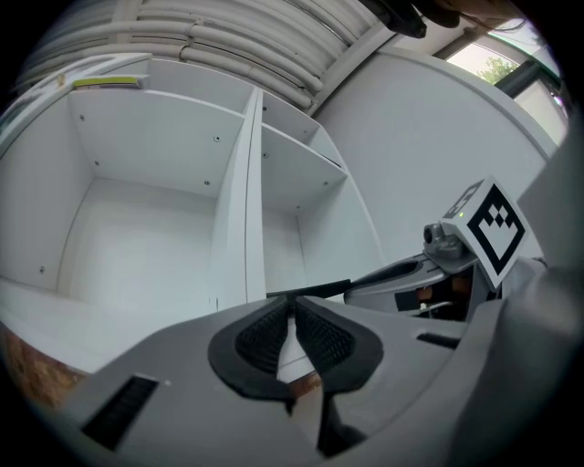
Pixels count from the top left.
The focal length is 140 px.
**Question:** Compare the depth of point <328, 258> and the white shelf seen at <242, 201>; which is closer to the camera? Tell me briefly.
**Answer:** Closer: the white shelf seen at <242, 201>

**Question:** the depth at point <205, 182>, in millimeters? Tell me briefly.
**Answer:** Looks like 297 millimeters.

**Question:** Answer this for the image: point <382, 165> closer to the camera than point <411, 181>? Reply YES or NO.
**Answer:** NO

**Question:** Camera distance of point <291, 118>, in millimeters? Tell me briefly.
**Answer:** That's 428 millimeters.

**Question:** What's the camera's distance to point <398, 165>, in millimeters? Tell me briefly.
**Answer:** 516 millimeters, roughly.

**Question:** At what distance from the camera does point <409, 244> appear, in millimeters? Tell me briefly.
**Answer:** Around 460 millimeters.

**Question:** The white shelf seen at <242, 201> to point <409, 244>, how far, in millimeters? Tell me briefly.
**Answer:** Best guess: 627 millimeters.

